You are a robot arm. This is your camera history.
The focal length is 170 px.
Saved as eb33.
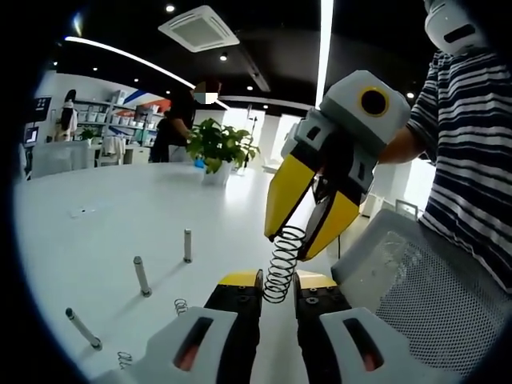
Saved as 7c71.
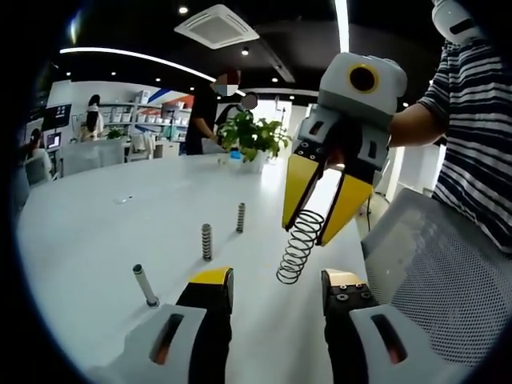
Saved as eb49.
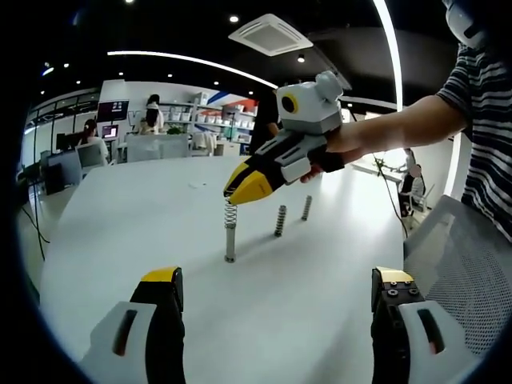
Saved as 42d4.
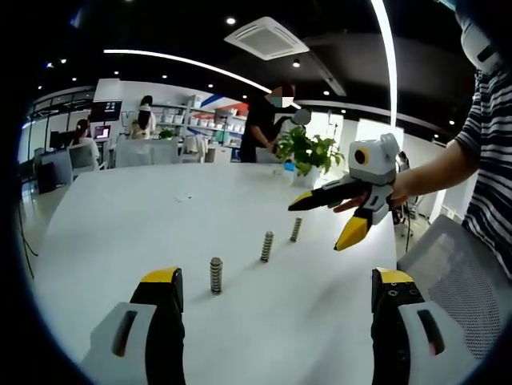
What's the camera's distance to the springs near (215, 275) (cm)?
18.2 cm.

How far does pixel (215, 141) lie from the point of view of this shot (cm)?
406.6 cm.

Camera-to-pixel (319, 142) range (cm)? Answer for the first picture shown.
11.9 cm.

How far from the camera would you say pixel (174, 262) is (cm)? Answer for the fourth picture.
22.6 cm.

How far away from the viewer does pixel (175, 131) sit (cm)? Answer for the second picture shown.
356.6 cm.

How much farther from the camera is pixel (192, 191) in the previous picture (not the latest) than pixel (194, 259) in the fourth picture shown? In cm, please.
21.4 cm.

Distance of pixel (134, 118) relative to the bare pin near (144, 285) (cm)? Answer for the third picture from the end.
485.7 cm.

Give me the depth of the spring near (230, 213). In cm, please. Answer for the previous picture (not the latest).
20.0 cm.

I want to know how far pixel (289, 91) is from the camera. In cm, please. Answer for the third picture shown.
17.3 cm.

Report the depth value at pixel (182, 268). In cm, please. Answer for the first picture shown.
22.2 cm.

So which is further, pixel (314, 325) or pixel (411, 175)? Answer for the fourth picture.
Pixel (411, 175).

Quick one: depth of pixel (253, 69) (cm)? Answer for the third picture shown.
326.1 cm.

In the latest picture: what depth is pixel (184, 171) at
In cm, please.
82.2 cm.

